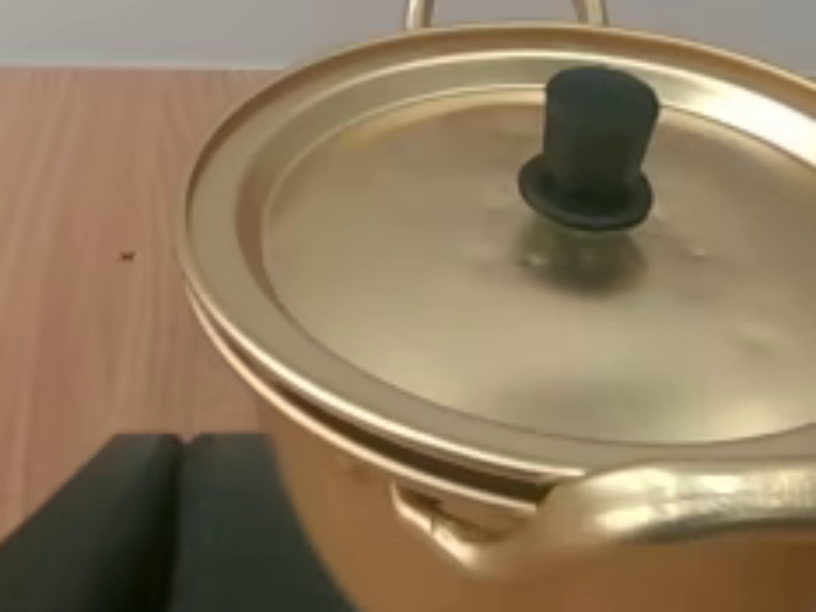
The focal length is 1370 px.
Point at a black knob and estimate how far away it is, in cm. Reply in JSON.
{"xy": [586, 187], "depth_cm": 27.2}
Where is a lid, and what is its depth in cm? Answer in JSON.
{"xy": [534, 250], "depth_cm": 26.7}
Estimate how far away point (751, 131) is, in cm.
32.5
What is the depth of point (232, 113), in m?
0.32
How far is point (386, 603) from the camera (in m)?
0.26
